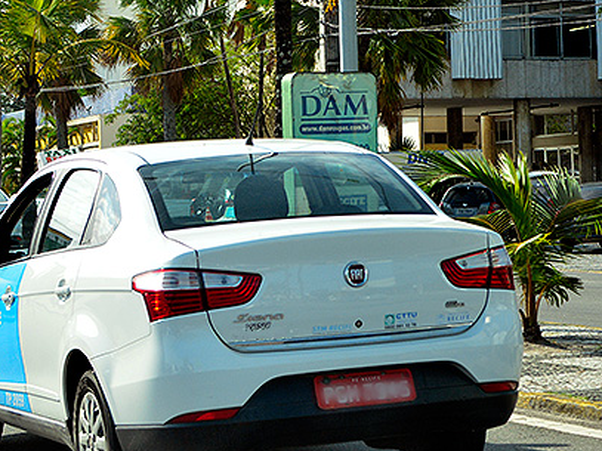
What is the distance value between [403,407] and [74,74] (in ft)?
125

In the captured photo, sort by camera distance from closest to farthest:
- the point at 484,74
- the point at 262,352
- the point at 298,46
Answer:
the point at 262,352, the point at 298,46, the point at 484,74

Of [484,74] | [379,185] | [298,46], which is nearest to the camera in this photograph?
[379,185]

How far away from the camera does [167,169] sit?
586 cm

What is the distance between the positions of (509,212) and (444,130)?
43233mm

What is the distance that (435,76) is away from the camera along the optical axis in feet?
111

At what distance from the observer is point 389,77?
3050 centimetres

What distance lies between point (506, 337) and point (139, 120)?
44.5 metres

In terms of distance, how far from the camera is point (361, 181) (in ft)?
19.6

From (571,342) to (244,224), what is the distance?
244 inches

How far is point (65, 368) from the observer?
571 centimetres

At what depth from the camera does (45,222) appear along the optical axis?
21.2 ft

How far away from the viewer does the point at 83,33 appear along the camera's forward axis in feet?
148

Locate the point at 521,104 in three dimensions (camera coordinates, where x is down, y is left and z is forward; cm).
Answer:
(-425, -771, 4499)

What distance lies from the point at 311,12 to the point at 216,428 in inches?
1114

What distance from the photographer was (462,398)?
17.5ft

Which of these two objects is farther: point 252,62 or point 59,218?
point 252,62

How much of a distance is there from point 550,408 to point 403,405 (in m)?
3.09

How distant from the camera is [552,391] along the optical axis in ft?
27.5

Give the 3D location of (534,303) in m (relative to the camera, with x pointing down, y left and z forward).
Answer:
(0.65, -1.95, 10.75)

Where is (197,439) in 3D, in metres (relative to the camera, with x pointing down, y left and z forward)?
(0.84, 0.41, 5.01)

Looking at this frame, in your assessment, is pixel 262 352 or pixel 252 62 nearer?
pixel 262 352

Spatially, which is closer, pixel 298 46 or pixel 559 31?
pixel 298 46
